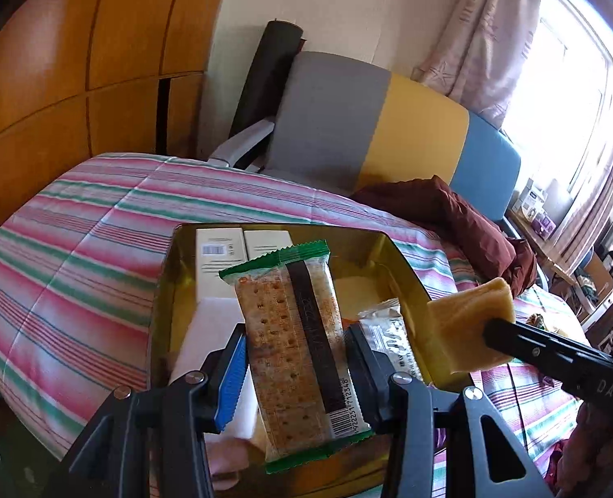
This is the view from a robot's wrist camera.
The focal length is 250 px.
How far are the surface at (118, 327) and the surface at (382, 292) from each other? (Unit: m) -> Just about 0.316 m.
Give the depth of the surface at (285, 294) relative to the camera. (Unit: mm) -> Close to 107 mm.
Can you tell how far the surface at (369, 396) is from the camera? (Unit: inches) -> About 2.8 in from the camera.
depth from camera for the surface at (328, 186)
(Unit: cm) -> Approximately 95.2 cm.
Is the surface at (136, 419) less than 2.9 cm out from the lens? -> no
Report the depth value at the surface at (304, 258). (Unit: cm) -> Estimated at 11.2 cm.
